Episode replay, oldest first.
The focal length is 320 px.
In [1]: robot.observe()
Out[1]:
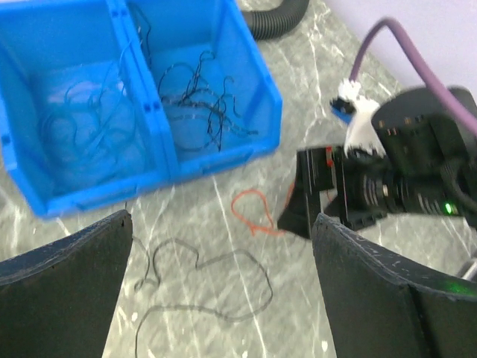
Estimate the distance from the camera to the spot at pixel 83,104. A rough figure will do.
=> 45 centimetres
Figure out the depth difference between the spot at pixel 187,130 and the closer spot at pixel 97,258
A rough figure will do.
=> 37 centimetres
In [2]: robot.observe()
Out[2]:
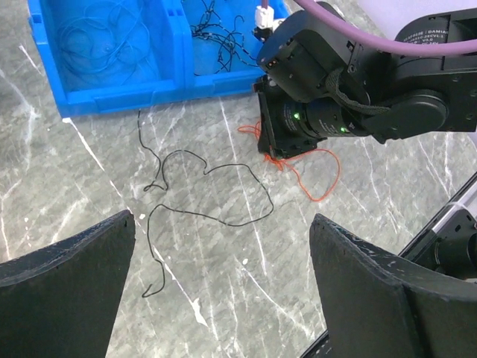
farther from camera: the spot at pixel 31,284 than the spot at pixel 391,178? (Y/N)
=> N
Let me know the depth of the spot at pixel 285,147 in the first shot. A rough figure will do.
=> 50 centimetres
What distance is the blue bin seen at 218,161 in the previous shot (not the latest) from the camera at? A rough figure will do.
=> 41 centimetres
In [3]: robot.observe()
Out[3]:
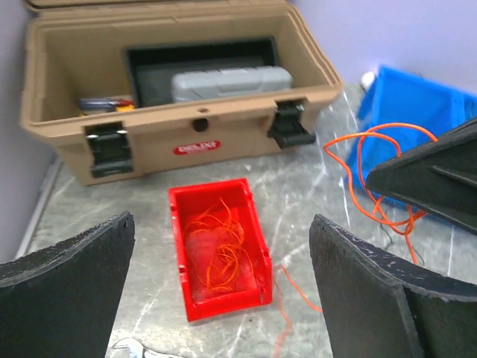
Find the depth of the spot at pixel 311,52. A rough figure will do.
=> 54 centimetres
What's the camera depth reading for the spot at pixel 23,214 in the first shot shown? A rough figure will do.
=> 39 centimetres
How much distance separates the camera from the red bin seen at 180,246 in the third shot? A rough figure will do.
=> 43 centimetres
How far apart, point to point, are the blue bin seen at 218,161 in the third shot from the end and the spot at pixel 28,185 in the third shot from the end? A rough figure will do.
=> 21 centimetres
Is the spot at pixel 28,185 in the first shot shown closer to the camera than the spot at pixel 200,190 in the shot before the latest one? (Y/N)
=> Y
